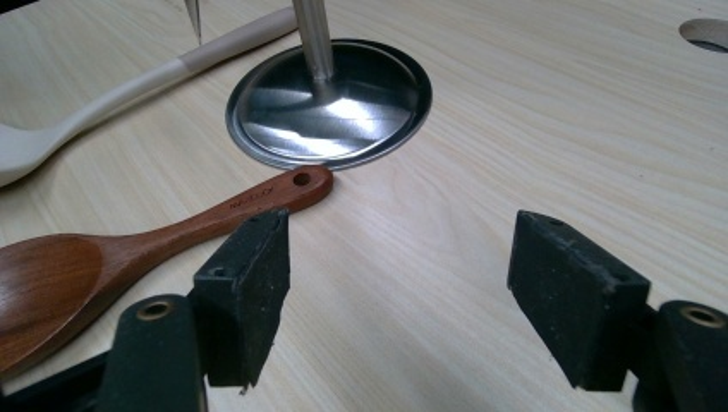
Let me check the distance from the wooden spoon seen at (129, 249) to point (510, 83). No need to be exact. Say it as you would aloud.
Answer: two hundred sixty-one millimetres
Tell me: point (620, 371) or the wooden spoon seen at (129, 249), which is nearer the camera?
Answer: point (620, 371)
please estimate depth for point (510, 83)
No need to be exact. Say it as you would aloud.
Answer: two hundred sixty-six millimetres
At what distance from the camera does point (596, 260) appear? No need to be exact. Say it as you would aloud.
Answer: seventy-three millimetres
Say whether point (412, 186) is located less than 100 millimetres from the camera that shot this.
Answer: no
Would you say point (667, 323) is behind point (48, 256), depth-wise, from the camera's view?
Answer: no
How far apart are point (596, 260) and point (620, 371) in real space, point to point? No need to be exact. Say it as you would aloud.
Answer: twenty-two millimetres
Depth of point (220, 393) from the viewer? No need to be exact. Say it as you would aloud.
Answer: one hundred fifty-seven millimetres
